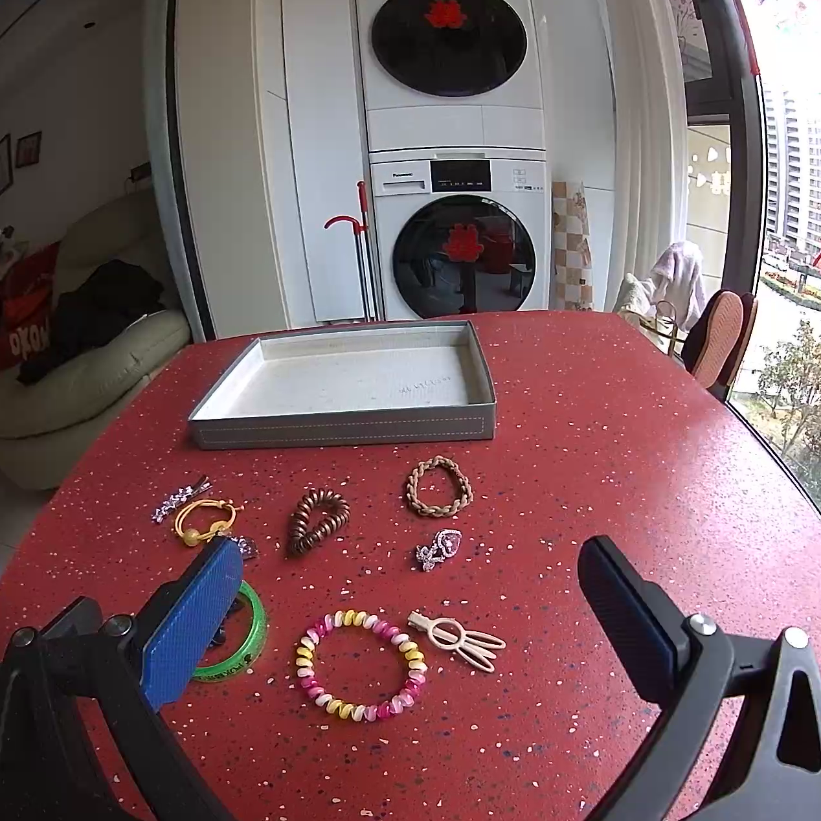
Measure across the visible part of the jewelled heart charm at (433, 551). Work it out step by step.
Actual span ~ 3.4 cm
Endpoints: (415, 562), (461, 534)
Apparent span = sqrt((461 - 415)**2 + (562 - 534)**2) = 54 px
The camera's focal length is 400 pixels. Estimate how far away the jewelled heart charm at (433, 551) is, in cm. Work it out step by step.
Depth = focal length * actual span / apparent span = 400 * 3.4 / 54 = 25.2 cm
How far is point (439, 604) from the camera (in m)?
0.219
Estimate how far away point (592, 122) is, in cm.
106.5
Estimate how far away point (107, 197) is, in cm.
146.3
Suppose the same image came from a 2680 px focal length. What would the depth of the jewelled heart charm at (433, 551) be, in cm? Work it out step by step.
Depth = focal length * actual span / apparent span = 2680 * 3.4 / 54 = 168.7 cm
